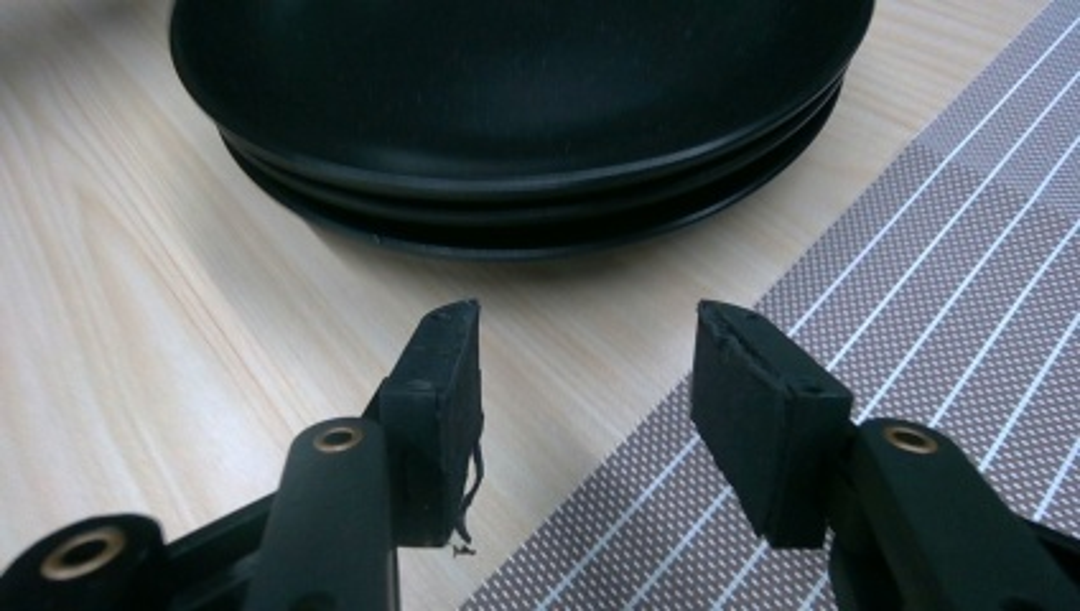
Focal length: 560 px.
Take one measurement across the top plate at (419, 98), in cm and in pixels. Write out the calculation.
Actual size ~ 15.6 cm
Edge pixels: (194, 99), (813, 99)
Apparent size = 813 - 194 = 619 px
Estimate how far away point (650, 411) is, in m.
0.14
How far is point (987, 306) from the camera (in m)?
0.15
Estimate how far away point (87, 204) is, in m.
0.19
